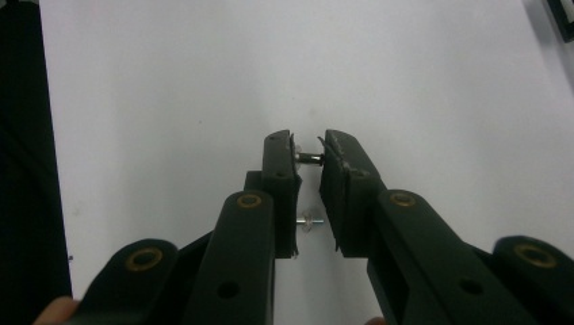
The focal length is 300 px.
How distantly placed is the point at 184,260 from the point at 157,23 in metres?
0.123

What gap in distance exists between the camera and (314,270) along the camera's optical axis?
4.78 inches

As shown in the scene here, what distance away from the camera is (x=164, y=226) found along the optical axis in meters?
0.128

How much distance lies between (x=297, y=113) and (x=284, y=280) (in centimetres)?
7.2

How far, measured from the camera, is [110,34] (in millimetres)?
142

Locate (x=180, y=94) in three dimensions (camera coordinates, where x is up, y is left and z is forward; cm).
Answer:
(3.1, 4.9, 13.5)

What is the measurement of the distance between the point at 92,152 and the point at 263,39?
0.309 feet

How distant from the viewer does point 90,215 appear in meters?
0.131

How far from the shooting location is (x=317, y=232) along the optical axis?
12.3 centimetres

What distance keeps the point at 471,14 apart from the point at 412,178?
7.9cm

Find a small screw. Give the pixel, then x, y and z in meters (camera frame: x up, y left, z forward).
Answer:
(310,159), at (0.001, -0.009, 0.106)

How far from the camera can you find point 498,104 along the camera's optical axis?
124 mm

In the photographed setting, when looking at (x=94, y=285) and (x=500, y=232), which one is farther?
(x=500, y=232)

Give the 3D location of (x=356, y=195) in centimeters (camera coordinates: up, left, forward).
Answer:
(-0.9, -1.9, 7.9)

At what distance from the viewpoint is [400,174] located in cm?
12.4

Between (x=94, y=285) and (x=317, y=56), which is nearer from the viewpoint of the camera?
(x=94, y=285)

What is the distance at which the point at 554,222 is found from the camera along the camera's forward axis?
11.7 centimetres

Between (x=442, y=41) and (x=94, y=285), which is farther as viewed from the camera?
(x=442, y=41)
